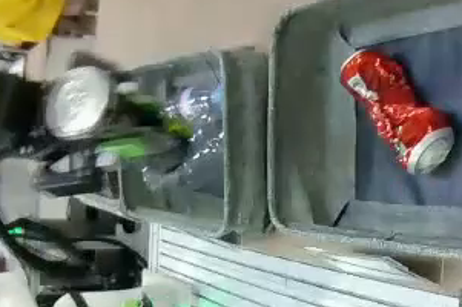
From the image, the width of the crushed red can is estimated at 4.9 centimeters.
